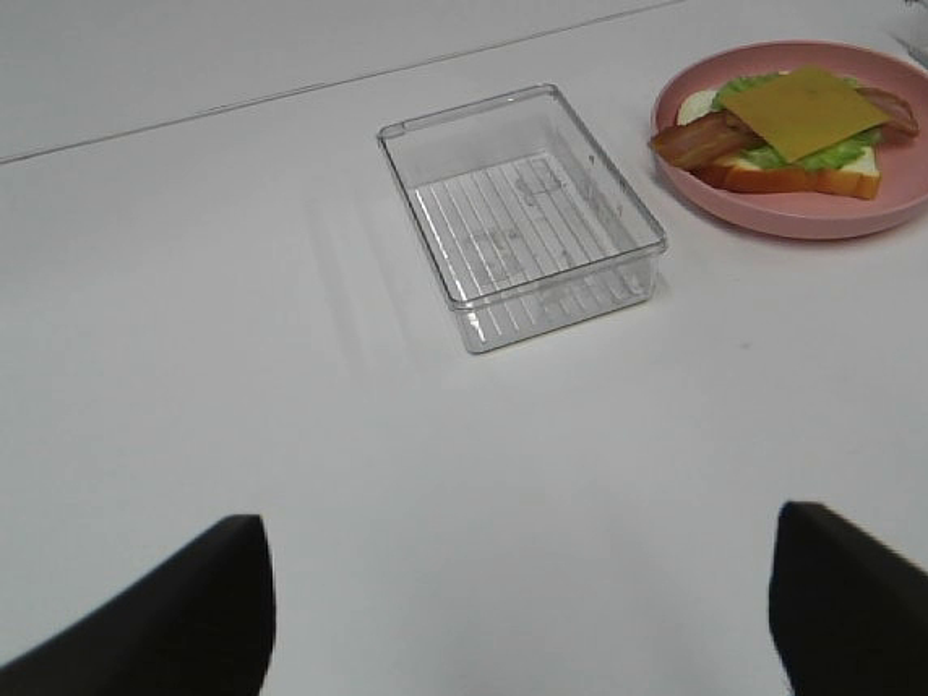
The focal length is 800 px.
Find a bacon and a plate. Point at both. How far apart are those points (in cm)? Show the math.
Bacon: pixel (693, 145), depth ≈ 53.6 cm
Plate: pixel (917, 169), depth ≈ 54.7 cm
Gap across the image ≈ 15.4 cm
Depth gap = 54.7 − 53.6 = 1.1 cm
Straight-line distance = √(gap across the image² + depth gap²) = √(15.4² + 1.1²) = 15.4 cm
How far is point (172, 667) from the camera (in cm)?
8.9
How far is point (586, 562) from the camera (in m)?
0.382
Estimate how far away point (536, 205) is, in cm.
56.4
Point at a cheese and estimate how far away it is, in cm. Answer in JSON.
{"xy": [808, 109], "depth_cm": 55.0}
